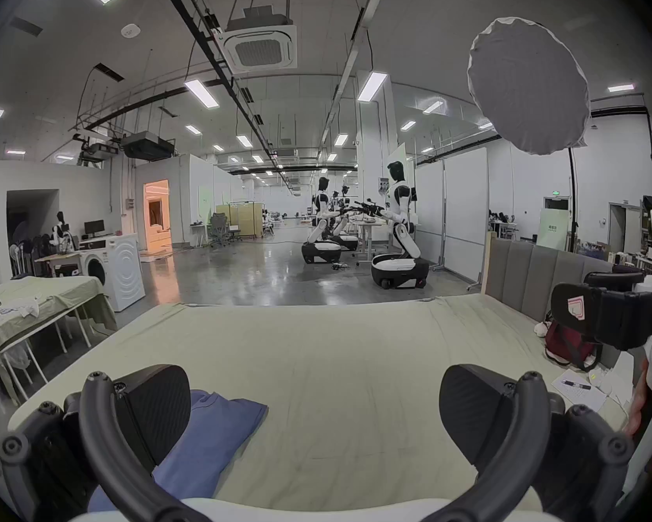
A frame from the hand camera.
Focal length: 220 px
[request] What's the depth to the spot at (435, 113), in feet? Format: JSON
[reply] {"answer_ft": 21.0}
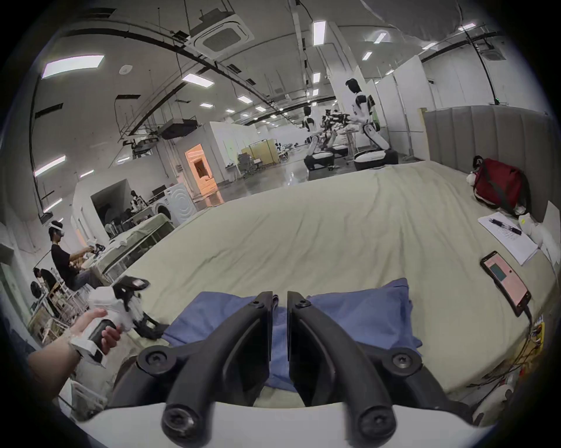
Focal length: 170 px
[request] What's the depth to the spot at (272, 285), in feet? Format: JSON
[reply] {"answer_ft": 1.1}
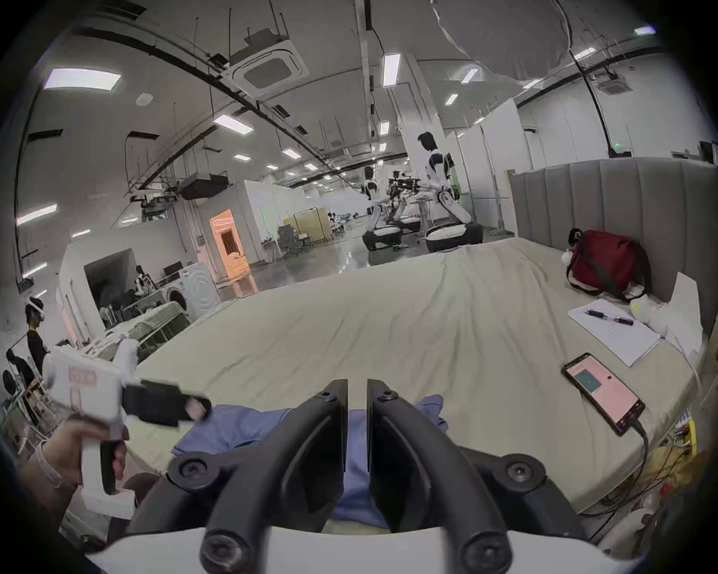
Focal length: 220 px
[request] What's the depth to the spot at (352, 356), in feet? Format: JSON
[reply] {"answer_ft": 1.5}
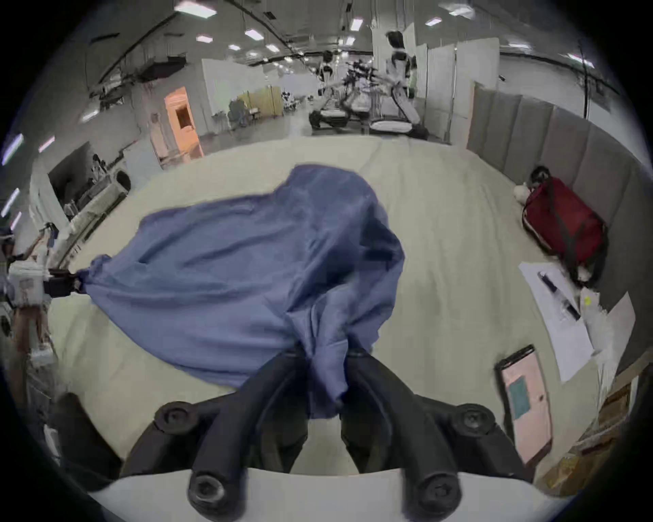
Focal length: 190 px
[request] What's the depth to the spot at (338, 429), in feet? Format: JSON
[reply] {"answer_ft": 0.4}
